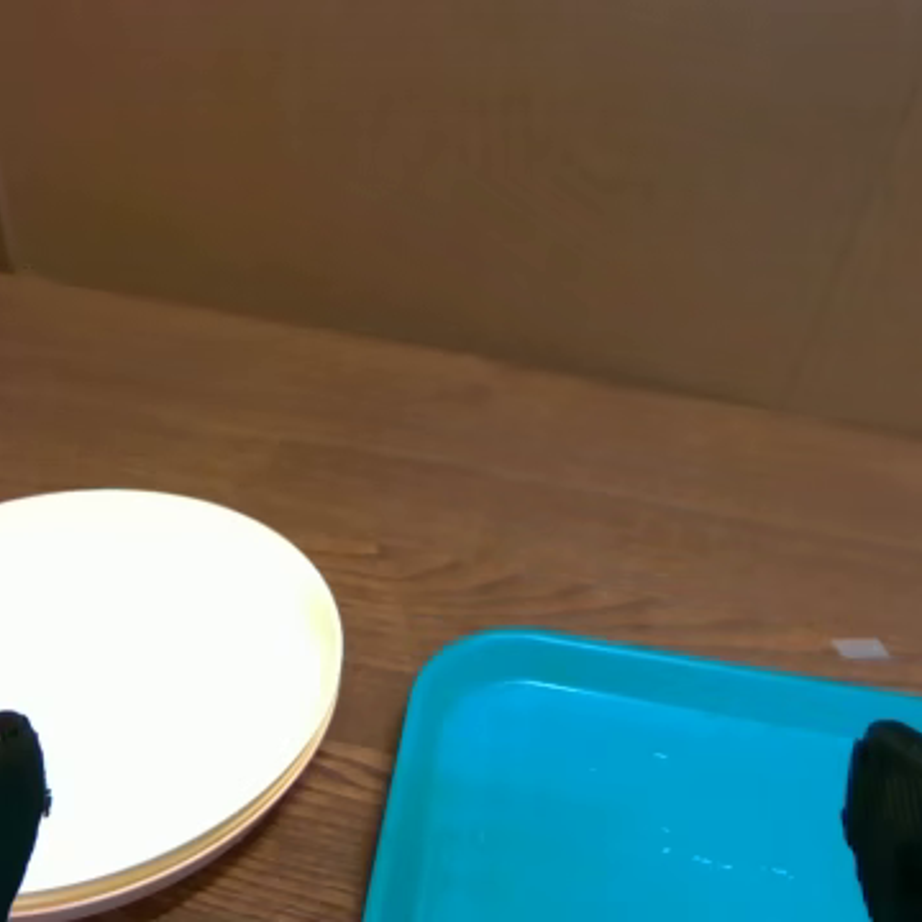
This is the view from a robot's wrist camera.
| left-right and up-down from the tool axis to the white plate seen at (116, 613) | 13.4 centimeters left, 13.0 centimeters down |
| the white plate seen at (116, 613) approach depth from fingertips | 20.3 centimeters |
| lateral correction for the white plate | Left |
